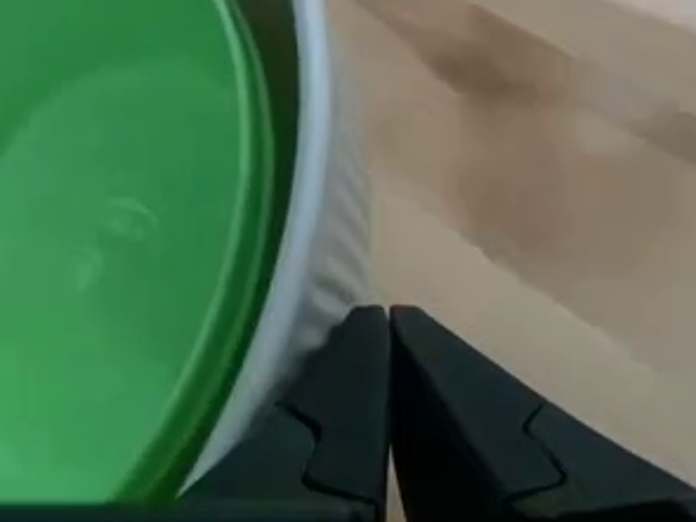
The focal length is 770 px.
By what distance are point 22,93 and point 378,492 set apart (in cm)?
13.7

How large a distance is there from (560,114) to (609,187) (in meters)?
0.019

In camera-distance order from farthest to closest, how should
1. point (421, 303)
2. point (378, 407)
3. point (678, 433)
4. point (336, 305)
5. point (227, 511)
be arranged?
point (421, 303) > point (678, 433) > point (336, 305) > point (378, 407) > point (227, 511)

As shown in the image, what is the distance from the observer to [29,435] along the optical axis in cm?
15.5

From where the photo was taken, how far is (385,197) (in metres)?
0.165

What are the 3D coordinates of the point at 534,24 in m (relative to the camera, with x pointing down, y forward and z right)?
(-0.050, 0.162, 0.040)

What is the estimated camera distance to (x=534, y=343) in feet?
0.481

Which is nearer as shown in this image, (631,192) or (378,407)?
(378,407)

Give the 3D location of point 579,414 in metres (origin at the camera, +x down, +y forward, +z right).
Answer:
(0.027, 0.141, 0.042)

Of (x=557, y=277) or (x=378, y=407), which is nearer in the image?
(x=378, y=407)

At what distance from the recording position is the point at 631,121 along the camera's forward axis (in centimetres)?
15.0

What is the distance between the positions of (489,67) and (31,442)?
122 millimetres

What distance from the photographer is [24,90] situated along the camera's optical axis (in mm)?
163

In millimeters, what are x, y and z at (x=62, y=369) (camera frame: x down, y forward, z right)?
(22, 156, -58)

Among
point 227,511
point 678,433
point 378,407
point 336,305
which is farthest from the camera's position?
point 678,433

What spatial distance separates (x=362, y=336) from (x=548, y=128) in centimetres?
8.1

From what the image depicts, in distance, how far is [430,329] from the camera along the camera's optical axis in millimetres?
96

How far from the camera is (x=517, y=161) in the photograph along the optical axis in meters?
0.156

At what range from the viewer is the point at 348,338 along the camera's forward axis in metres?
0.093

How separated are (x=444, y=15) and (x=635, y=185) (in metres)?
0.058

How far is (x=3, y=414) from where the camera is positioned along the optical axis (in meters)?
0.157

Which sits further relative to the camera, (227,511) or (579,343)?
(579,343)
